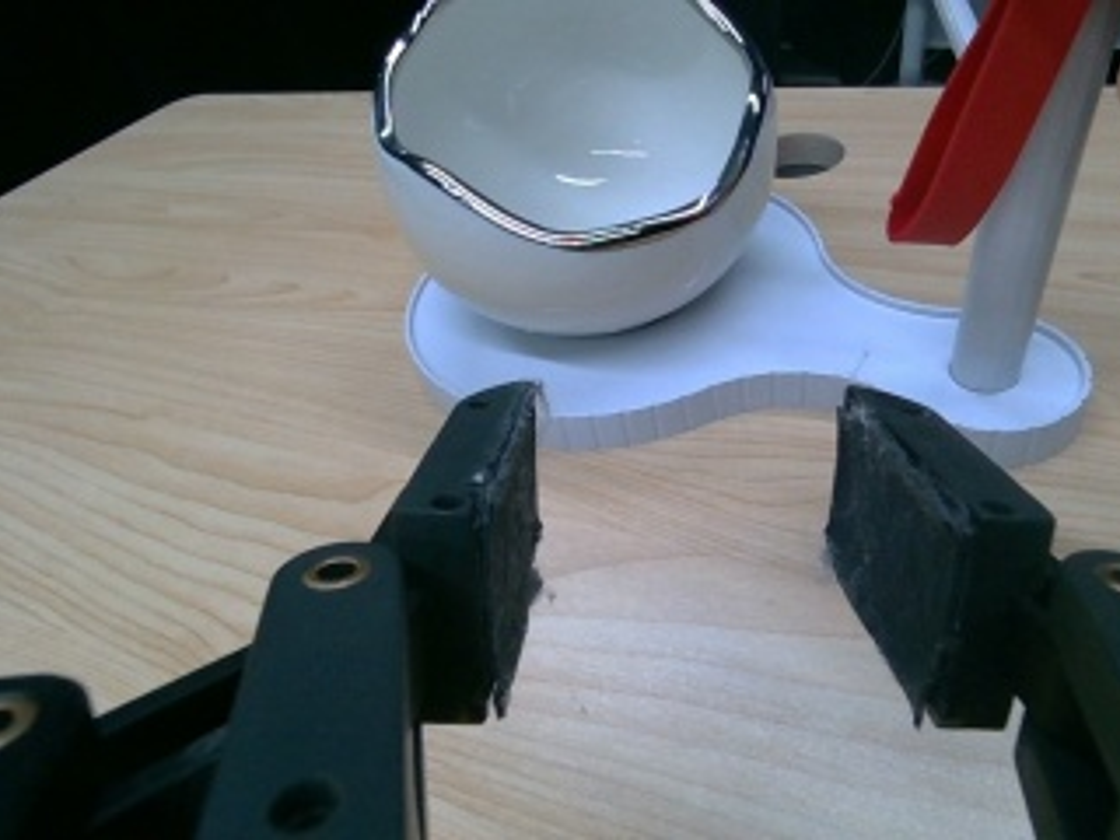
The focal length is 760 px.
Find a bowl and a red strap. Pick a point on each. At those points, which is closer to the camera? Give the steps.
Bowl: at (579, 113), depth ≈ 30.1 cm
Red strap: at (1006, 75), depth ≈ 14.6 cm
Compare the depths: 14.6 < 30.1
Answer: red strap
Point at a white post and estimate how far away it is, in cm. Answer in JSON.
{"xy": [1016, 243], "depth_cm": 19.3}
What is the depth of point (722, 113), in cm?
26.9
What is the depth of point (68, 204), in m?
0.507
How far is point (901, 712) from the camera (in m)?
0.177
